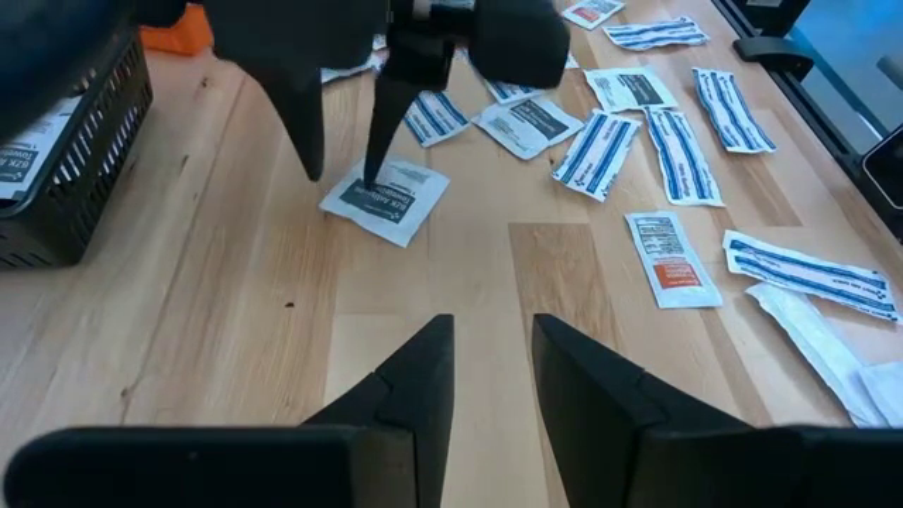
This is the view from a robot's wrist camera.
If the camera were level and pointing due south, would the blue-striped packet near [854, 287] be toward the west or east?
west

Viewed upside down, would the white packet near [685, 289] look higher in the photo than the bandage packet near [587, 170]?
yes

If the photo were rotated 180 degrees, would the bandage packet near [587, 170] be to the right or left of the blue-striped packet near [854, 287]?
right

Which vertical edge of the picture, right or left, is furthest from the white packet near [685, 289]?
left

